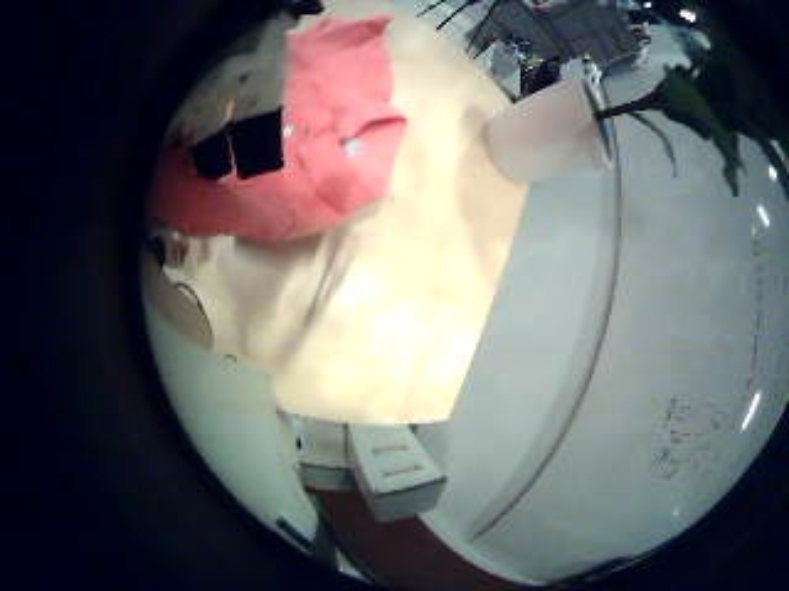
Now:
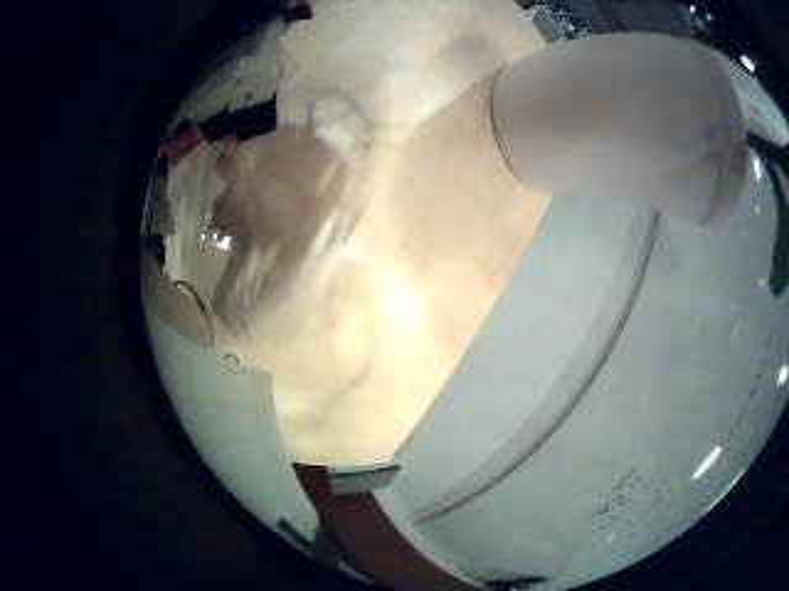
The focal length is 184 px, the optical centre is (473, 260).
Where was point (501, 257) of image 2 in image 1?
[506, 220]
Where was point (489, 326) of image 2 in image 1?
[507, 315]
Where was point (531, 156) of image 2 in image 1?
[510, 163]
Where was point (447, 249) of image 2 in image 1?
[479, 212]
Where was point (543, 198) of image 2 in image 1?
[523, 188]
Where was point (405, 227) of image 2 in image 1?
[461, 200]
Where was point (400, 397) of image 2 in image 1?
[461, 318]
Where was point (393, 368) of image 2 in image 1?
[458, 286]
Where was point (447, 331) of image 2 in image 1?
[485, 263]
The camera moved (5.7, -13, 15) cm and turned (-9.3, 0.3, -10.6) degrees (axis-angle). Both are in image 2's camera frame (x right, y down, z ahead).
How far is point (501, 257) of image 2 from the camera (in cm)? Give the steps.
In image 1: (506, 220)
Lens distortion: small
Without the rotation = (506, 220) rotated by (9.3, -0.3, 10.6) degrees = (517, 195)
Shift in y = 195 - 257 = -62 px
Pixels from centre = 195 - 260 = -65 px
Depth = (focal length * move down - pixels from centre * move ahead) / shift = (184 * (-13) - (-65) * 15) / (-62) = (-2392 - (-975)) / (-62) = -1417 / (-62) = 22.9 cm
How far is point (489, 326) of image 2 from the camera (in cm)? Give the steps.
In image 1: (507, 315)
Lens distortion: small
Without the rotation = (507, 315) rotated by (9.3, -0.3, 10.6) degrees = (497, 289)
Shift in y = 289 - 326 = -37 px
Pixels from centre = 289 - 260 = 29 px
Depth = (focal length * move down - pixels from centre * move ahead) / shift = (184 * (-13) - 29 * 15) / (-37) = (-2392 - 435) / (-37) = -2827 / (-37) = 76.4 cm
